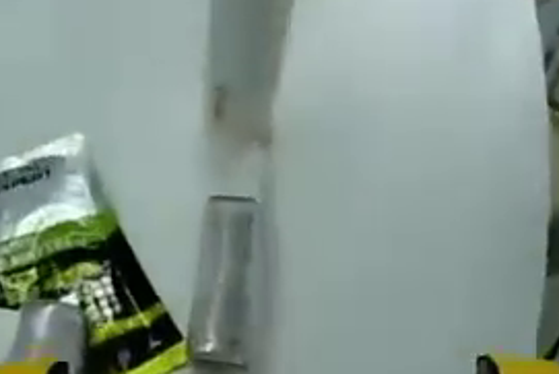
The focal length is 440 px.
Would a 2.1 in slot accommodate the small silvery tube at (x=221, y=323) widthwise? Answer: yes
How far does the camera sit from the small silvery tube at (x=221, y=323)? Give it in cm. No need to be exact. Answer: 17 cm
